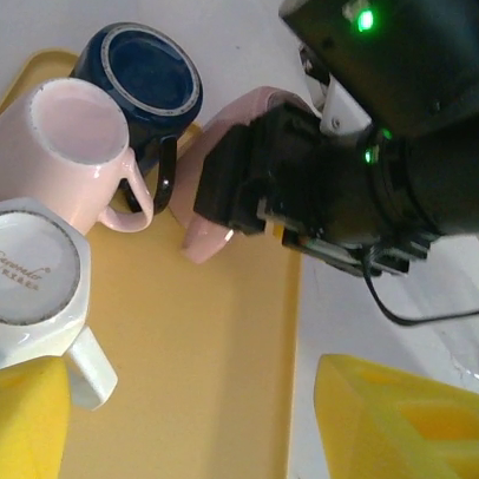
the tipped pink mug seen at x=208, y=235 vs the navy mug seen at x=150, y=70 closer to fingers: The tipped pink mug.
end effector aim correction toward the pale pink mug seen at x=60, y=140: Left 6.2 centimeters, up 0.4 centimeters.
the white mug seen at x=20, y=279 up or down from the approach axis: Down.
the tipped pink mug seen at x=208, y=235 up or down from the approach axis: Down.
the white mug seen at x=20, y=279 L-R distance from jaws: Left 6.6 centimeters.
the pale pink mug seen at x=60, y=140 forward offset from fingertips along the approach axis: 14.3 centimeters.
